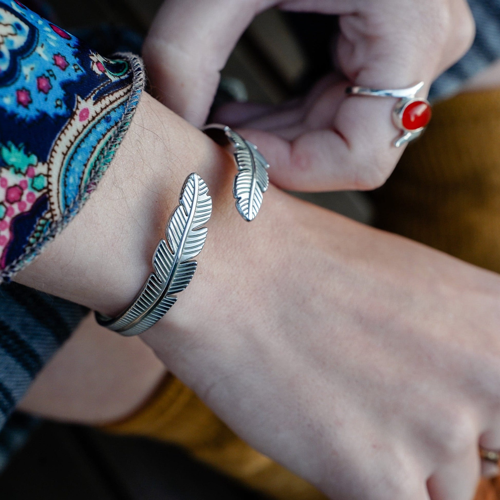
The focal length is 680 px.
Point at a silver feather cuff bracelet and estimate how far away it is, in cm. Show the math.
Location: (169, 262)
Edge pixels: (130, 335), (208, 188)
Size in pixels = √((208 − 130)² + (335 − 188)²) = 166 px
Actual size ≈ 4.1 cm
Depth = focal length × actual size / size in pixels = 680 × 4.1 / 166 = 16.8 cm
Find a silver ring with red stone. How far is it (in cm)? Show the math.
Location: (403, 109)
Edge pixels: (347, 87), (426, 125)
Size in pixels = √((426 − 347)² + (125 − 87)²) = 88 px
Actual size ≈ 2.6 cm
Depth = focal length × actual size / size in pixels = 680 × 2.6 / 88 = 20.1 cm
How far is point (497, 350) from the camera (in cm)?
21.7
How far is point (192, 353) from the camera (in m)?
0.196
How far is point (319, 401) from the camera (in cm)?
20.1
